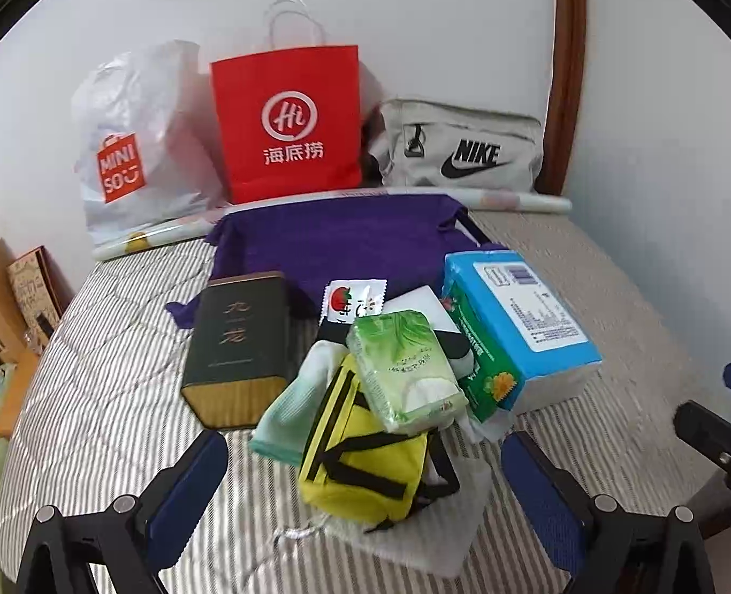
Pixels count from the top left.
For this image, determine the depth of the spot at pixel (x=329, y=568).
15.2 cm
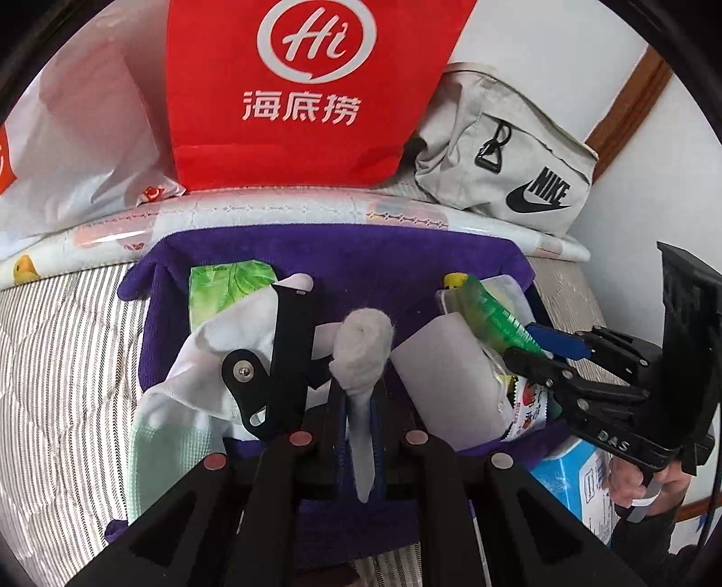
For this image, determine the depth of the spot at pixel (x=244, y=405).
11.8 cm
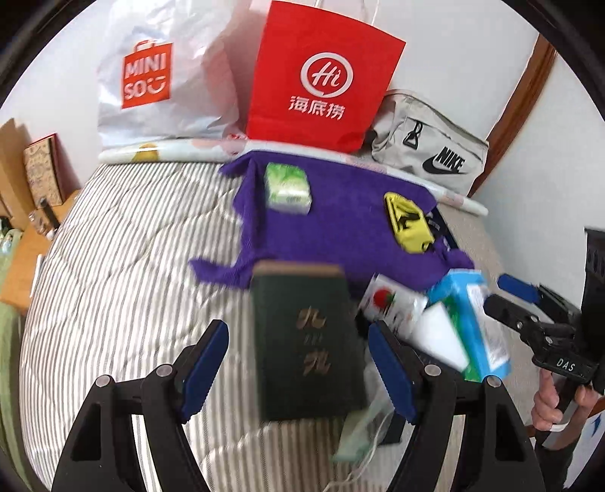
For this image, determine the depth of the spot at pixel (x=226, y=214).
27.9 cm
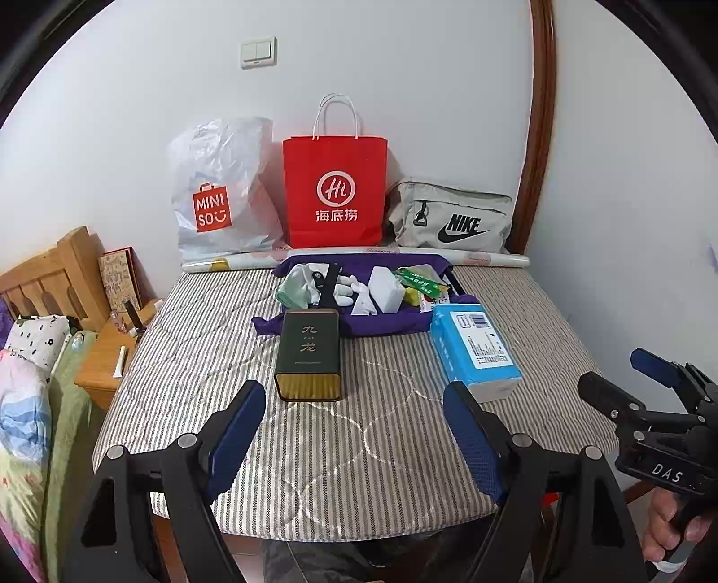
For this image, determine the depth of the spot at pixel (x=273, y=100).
50.1 cm
